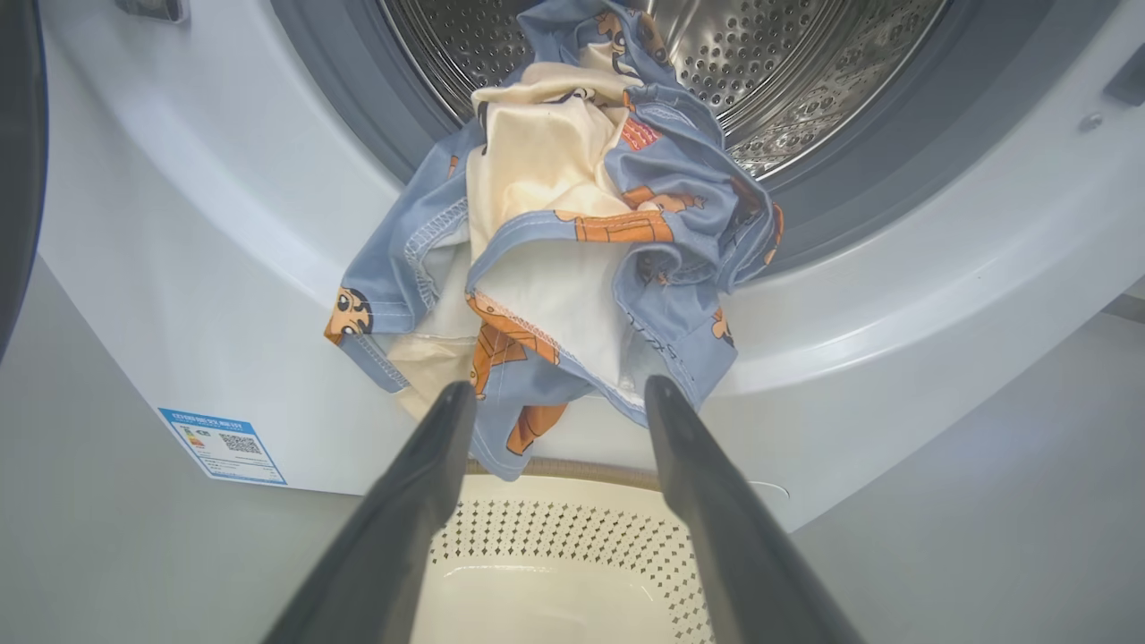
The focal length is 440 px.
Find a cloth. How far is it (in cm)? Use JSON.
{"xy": [578, 222], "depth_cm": 16.8}
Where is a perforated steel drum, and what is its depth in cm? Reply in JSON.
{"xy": [784, 61], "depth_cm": 47.5}
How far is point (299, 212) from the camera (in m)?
0.209
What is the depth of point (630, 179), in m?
0.185
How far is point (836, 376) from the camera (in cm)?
26.8
